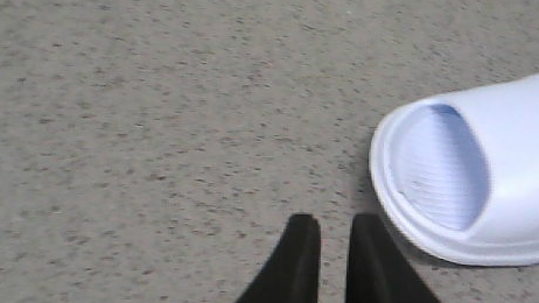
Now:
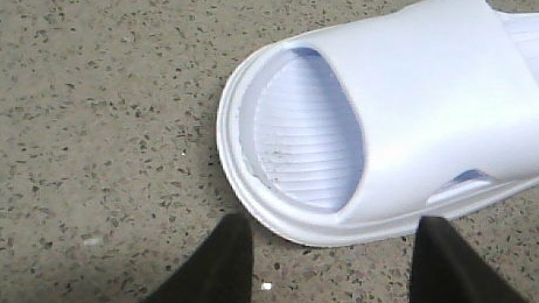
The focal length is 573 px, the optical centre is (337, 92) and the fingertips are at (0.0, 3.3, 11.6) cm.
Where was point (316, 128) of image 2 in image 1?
[448, 169]
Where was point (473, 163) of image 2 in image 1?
out of view
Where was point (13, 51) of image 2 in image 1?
[226, 98]
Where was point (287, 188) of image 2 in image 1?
[424, 209]
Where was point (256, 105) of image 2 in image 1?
[401, 144]
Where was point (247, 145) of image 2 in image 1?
[395, 171]
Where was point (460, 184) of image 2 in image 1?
out of view
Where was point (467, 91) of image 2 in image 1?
out of view
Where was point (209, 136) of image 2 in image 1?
[361, 170]
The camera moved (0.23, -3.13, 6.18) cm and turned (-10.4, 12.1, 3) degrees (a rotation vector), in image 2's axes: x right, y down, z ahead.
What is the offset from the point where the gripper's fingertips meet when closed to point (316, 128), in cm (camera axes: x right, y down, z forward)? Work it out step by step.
In image 1: (448, 169)
Lens distortion: small
Corrected for the turn = (448, 169) rotated by (10.4, -12.1, -3) degrees = (326, 61)
Shift in y = 61 - 128 = -67 px
Pixels from centre = 61 - 92 = -31 px
Depth = (focal length * move down - pixels from centre * move ahead) / shift = (573 * (-3.13) - (-31) * 6.18) / (-67) = (-1793.49 - (-191.58)) / (-67) = -1601.91 / (-67) = 23.9 cm
Right of the camera = (x - centre x) * depth / focal length = (316 - 337) * 23.9 / 573 = -0.9 cm
Down from the camera = (y - centre y) * depth / focal length = (128 - 92) * 23.9 / 573 = 1.5 cm
Offset = (right, down, depth) - fingertips = (-0.9, 1.5, 23.9) - (0.0, 3.3, 11.6) = (-0.9, -1.8, 12.3) cm
Would the fingertips close on that exact spot? no
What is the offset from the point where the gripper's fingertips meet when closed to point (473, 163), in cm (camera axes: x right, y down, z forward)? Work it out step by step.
In image 1: out of view, so can't triangulate
Depth by eye: about 21.9 cm
Right of the camera = (x - centre x) * depth / focal length = (473 - 337) * 21.9 / 573 = 5.2 cm
Down from the camera = (y - centre y) * depth / focal length = (163 - 92) * 21.9 / 573 = 2.7 cm
Offset = (right, down, depth) - fingertips = (5.2, 2.7, 21.9) - (0.0, 3.3, 11.6) = (5.2, -0.6, 10.3) cm
Would the fingertips close on that exact spot? no
